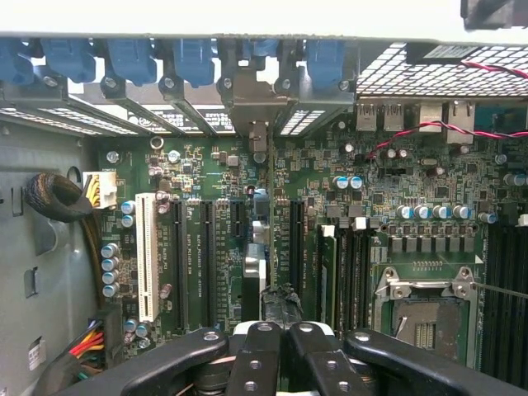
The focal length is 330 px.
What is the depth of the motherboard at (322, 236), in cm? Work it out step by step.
Physical span ≈ 27.4 cm
Opposite edges: (103, 230), (486, 242)
Apparent span = √((486 - 103)² + (242 - 230)²) = 383 px
Distance = focal length · physical span / apparent span = 330 · 27.4 / 383 = 23.6 cm
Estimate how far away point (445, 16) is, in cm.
7.4
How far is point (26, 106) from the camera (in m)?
0.122
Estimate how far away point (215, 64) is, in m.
0.110
